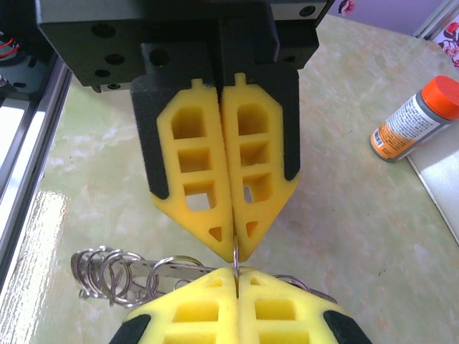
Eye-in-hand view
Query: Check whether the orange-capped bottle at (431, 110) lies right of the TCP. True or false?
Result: True
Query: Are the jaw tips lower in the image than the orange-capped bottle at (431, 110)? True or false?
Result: True
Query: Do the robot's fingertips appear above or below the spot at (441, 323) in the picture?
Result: Above
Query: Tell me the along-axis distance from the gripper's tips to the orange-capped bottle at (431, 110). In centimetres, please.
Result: 23.8
